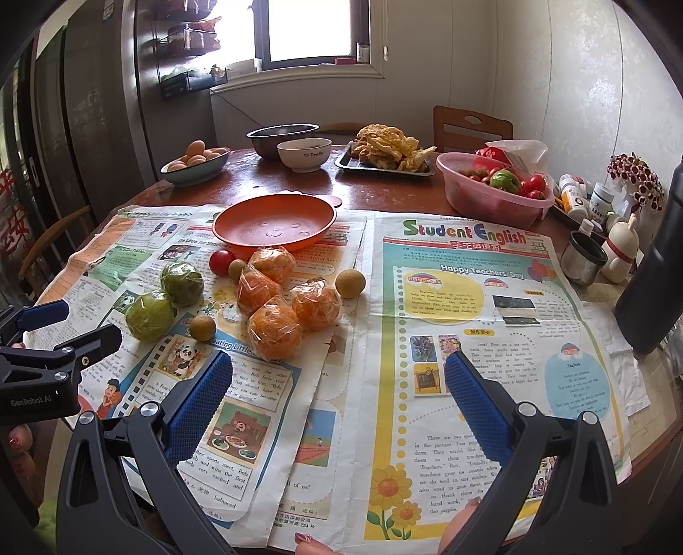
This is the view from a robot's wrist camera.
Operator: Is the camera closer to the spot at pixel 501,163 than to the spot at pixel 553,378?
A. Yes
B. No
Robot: B. No
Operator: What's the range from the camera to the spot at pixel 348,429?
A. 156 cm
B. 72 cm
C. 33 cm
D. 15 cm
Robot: D. 15 cm
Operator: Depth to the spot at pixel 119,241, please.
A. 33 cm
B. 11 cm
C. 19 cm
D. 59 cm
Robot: A. 33 cm
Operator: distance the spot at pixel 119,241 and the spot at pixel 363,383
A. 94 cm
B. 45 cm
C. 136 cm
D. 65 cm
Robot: B. 45 cm
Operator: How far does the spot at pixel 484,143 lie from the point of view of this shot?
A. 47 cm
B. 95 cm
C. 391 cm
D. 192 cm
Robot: B. 95 cm
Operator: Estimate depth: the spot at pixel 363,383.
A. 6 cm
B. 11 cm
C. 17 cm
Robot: C. 17 cm
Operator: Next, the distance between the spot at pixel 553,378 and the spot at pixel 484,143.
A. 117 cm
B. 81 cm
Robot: A. 117 cm
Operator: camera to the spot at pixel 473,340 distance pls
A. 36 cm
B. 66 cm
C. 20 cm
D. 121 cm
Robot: C. 20 cm
